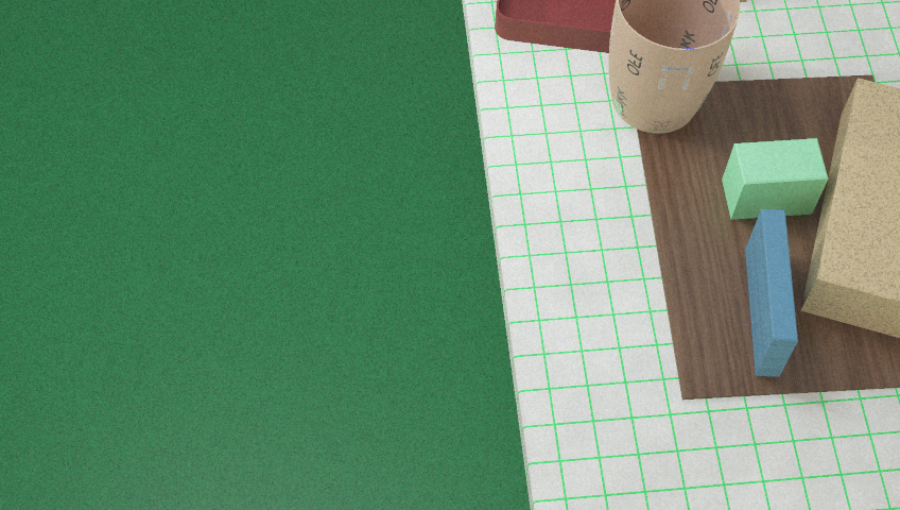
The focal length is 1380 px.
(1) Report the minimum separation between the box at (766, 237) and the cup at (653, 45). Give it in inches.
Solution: 4.4
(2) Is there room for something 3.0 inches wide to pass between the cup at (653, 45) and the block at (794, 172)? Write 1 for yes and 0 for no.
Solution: 0
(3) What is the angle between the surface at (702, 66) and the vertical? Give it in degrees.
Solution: 1
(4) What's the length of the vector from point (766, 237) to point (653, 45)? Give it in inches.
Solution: 6.5
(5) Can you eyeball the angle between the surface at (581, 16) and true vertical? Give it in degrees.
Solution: 90
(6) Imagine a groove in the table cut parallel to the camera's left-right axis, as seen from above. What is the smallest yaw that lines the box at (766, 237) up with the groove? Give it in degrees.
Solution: 88
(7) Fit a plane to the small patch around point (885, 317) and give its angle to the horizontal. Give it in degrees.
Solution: 90
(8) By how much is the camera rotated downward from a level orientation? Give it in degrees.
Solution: 60
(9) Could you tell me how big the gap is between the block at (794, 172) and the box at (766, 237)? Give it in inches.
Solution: 1.1
